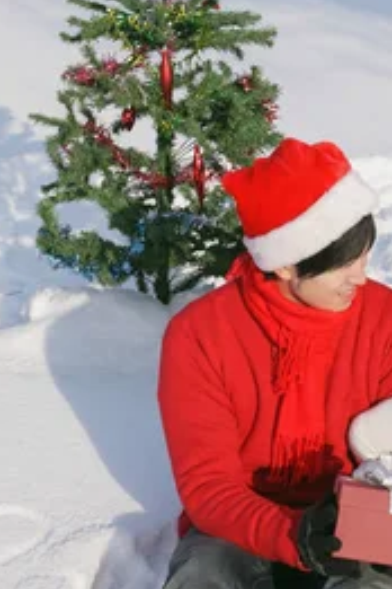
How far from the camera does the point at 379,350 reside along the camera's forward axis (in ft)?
8.65

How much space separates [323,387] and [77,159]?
1.42m

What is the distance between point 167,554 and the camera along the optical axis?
3.04 metres

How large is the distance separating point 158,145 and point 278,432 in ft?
4.67

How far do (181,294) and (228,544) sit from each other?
70.2 inches

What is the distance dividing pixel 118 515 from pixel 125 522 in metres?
0.04

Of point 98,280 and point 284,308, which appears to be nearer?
point 284,308

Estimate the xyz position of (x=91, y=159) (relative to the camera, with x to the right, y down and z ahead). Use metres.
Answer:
(-0.31, -0.41, 3.82)

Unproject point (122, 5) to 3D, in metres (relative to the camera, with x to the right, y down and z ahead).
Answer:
(-0.22, -0.86, 3.77)

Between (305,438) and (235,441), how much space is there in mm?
152

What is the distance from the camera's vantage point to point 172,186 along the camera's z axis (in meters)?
3.89

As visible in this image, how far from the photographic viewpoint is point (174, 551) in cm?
278

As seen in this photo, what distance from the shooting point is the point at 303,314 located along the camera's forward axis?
8.59 feet

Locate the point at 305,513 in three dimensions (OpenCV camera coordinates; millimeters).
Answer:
(213, 427, 2435)

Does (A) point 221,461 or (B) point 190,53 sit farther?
(B) point 190,53

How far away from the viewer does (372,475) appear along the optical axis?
2.43 meters

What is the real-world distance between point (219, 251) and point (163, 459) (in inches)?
29.9

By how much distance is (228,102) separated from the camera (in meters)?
3.78

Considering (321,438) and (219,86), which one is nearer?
(321,438)

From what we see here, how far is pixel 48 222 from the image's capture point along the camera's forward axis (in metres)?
3.87

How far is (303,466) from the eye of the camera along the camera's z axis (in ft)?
8.90
